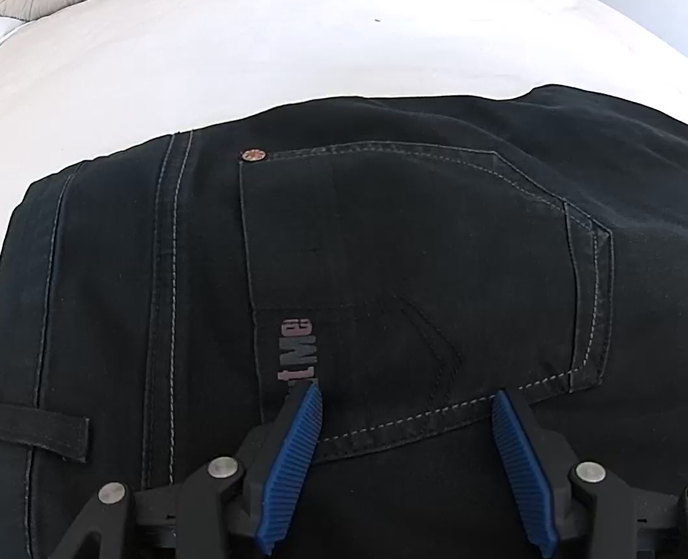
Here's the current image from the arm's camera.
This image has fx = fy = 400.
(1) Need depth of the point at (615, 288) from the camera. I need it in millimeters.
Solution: 133 millimeters, roughly.
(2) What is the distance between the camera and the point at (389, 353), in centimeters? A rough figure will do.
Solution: Roughly 12 centimeters from the viewpoint.
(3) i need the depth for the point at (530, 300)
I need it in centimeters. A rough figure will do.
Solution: I'd say 13 centimeters.
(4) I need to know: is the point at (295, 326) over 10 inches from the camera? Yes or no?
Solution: No.
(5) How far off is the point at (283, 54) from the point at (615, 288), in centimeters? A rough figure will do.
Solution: It comes to 31 centimeters.
